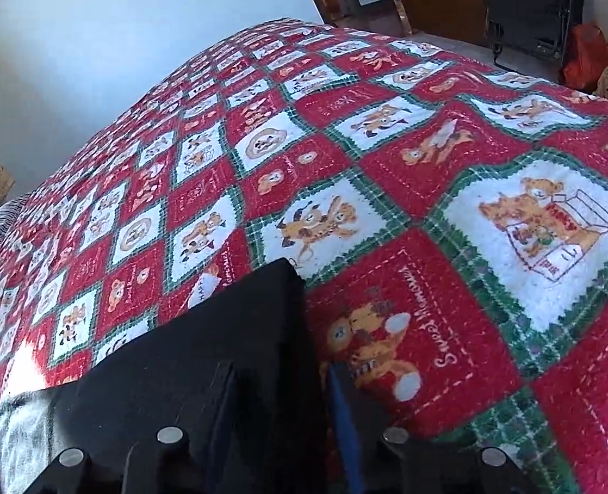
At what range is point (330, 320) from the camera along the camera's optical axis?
0.461 ft

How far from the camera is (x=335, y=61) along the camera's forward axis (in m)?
0.487

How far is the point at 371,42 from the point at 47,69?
7.776ft

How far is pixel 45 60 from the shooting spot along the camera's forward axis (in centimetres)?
154.2

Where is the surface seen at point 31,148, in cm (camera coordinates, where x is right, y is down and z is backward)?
(-206.5, -84.4, -186.0)

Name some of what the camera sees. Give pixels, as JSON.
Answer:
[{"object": "pants", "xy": [177, 388]}]

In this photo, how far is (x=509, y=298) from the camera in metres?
0.094

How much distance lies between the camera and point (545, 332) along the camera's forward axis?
0.265 ft

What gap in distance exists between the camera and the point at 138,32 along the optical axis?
1732 millimetres

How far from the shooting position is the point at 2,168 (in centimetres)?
141.1

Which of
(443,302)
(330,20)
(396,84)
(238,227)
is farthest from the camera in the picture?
(330,20)

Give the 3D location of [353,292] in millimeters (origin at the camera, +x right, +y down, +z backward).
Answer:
(22, 20, -144)

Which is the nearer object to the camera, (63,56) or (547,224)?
(547,224)

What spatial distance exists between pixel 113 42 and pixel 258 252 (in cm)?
241.3

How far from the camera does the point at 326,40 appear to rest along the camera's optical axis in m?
0.610

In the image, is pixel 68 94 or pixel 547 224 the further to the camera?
pixel 68 94

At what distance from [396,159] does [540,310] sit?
144 millimetres

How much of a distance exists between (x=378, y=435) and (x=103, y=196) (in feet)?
2.003
